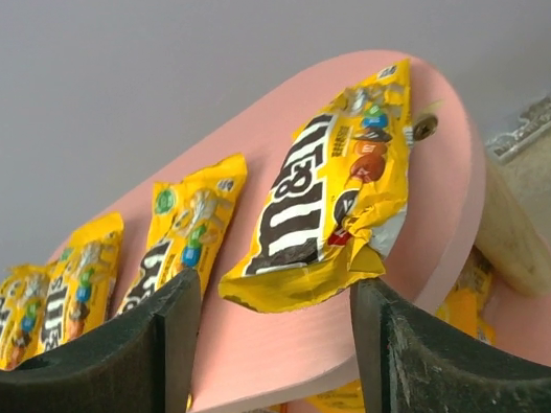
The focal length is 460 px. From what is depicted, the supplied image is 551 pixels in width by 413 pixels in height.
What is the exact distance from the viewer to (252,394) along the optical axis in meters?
0.177

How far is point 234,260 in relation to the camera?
0.724 ft

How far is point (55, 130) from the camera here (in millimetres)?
498

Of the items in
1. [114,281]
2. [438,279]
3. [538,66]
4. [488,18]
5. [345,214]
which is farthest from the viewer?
[538,66]

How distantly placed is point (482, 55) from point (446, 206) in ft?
1.387

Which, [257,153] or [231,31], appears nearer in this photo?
[257,153]

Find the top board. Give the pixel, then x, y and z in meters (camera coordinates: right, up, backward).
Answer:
[446,224], at (0.059, -0.006, -0.156)

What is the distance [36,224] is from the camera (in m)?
0.586

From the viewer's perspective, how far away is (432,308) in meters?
0.157

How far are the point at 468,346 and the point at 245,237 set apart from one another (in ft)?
0.495

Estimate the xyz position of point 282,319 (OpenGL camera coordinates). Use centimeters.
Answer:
(0.3, -4.7, -18.4)

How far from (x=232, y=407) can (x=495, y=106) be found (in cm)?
51.4

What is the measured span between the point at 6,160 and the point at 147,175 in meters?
0.155

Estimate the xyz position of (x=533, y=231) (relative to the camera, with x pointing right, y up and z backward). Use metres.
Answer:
(0.139, -0.014, -0.242)

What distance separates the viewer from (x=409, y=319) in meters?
0.095

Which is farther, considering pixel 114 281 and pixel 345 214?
pixel 114 281

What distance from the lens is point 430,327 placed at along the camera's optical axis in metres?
0.092

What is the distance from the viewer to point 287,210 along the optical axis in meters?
0.150
